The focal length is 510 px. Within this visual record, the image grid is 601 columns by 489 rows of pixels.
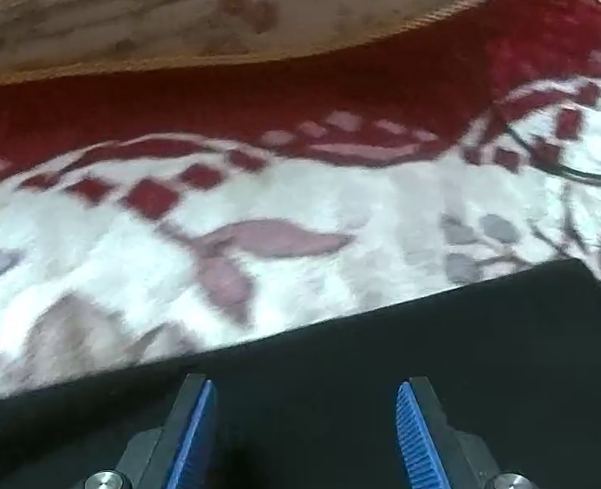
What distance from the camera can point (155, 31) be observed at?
1.005 feet

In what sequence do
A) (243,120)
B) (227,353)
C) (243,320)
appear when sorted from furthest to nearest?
(243,120) → (243,320) → (227,353)

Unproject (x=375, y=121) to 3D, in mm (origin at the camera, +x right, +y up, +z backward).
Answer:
(50, 84, -334)

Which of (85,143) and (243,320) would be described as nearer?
(243,320)

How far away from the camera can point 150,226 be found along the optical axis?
213 mm

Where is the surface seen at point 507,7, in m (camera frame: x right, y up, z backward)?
(0.167, 0.194, -0.354)

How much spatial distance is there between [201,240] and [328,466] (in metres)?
0.112

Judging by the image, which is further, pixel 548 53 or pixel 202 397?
pixel 548 53

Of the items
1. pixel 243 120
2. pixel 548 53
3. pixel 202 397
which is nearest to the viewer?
pixel 202 397

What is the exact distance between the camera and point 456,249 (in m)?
0.248

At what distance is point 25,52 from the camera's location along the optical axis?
27.3 cm

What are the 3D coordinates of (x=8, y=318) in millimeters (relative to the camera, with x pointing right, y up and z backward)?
(-106, -26, -160)

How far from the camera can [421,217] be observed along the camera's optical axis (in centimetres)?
25.8

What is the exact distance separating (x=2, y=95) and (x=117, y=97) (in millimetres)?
77

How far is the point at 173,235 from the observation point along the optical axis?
0.695 feet

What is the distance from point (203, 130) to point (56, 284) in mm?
134

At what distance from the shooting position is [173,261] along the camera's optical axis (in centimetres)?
20.1

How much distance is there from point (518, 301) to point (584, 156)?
6.51 inches

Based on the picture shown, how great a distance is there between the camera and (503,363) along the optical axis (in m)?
0.179

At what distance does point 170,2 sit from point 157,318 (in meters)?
0.224

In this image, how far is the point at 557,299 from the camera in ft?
0.679

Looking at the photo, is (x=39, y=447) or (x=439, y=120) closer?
(x=39, y=447)

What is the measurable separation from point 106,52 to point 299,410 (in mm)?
267
